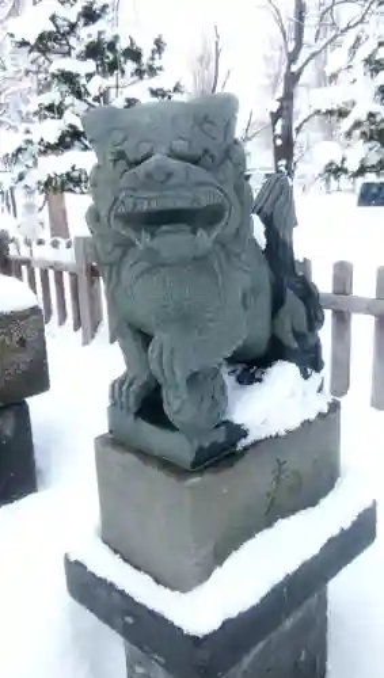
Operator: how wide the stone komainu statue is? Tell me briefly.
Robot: Around 0.41m, I'd say.
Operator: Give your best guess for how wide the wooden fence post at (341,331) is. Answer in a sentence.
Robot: My estimate is 0.09m.
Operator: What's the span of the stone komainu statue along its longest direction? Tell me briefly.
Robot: 0.75m or so.
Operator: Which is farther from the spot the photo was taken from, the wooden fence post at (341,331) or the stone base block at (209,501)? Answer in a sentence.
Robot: The wooden fence post is further away.
